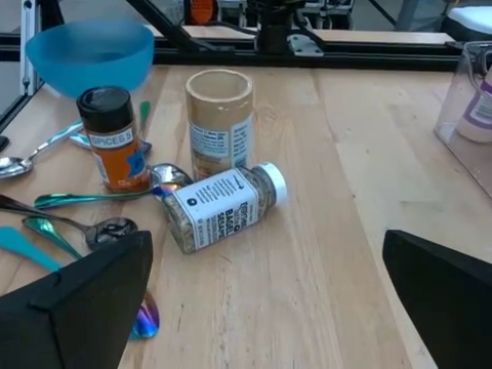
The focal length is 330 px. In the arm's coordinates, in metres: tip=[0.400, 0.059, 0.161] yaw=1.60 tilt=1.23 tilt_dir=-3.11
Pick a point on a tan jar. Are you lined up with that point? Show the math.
Tan jar: pixel (217, 122)
Where the gripper would land if lowered vertically: below the image
Error right in the image ≈ -0.026 m
Error up in the image ≈ 0.172 m
Image right, in the arm's axes = (cos(yaw), sin(yaw)) = (cos(1.60), sin(1.60)) = (-0.029, 1.000)
Image up, in the arm's axes = (-sin(yaw), cos(yaw)) = (-1.000, -0.029)
Move = error right · image right + error up · image up = -0.026 · (-0.029, 1.000) + 0.172 · (-1.000, -0.029) = (-0.171, -0.031) m
Target = tip + move = (0.400, 0.059) + (-0.171, -0.031) = (0.229, 0.028) m
Length of the move = √((-0.171)² + (-0.031)²) = 0.174 m
Lined up (within 0.02 m)? 0.174 ≥ 0.02, so no
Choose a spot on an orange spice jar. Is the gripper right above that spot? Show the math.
Orange spice jar: pixel (107, 138)
Where the gripper would land if lowered vertically: below the image
Error right in the image ≈ -0.120 m
Error up in the image ≈ 0.167 m
Image right, in the arm's axes = (cos(yaw), sin(yaw)) = (cos(1.60), sin(1.60)) = (-0.029, 1.000)
Image up, in the arm's axes = (-sin(yaw), cos(yaw)) = (-1.000, -0.029)
Move = error right · image right + error up · image up = -0.120 · (-0.029, 1.000) + 0.167 · (-1.000, -0.029) = (-0.164, -0.125) m
Target = tip + move = (0.400, 0.059) + (-0.164, -0.125) = (0.236, -0.066) m
Length of the move = √((-0.164)² + (-0.125)²) = 0.206 m
Lined up (within 0.02 m)? 0.206 ≥ 0.02, so no
